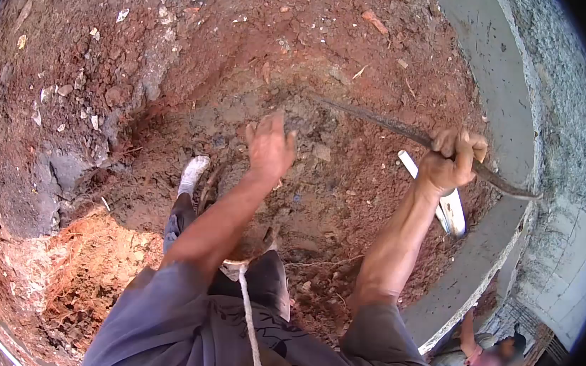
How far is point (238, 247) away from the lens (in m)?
1.022

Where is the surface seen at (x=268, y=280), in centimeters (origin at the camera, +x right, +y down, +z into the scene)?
(-7.6, 31.9, 66.8)

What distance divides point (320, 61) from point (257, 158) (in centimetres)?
48.4

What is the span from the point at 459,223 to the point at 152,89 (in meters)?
1.102

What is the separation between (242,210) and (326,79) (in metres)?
0.595

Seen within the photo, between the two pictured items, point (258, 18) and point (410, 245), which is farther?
point (258, 18)

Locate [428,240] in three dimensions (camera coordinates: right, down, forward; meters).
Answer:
(0.507, 0.206, 0.684)

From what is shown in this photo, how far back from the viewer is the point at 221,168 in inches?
36.44

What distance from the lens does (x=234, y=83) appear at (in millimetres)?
670

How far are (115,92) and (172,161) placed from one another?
0.631 m

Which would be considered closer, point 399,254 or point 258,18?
point 399,254

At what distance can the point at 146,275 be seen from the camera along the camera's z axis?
20.9cm

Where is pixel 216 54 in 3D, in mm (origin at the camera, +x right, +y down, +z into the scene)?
(-180, -316, 444)

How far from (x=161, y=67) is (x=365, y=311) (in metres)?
0.543

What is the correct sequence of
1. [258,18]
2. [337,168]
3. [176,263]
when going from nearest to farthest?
[176,263]
[258,18]
[337,168]

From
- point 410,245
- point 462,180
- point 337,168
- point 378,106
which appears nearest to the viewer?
point 462,180

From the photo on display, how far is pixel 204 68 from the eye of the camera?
1.437 ft

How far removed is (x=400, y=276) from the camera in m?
0.291

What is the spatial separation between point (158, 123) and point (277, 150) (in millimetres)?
446

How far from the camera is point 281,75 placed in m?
0.698

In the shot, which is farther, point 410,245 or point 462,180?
point 410,245

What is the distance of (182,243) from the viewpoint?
271 mm

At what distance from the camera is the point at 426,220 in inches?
10.80
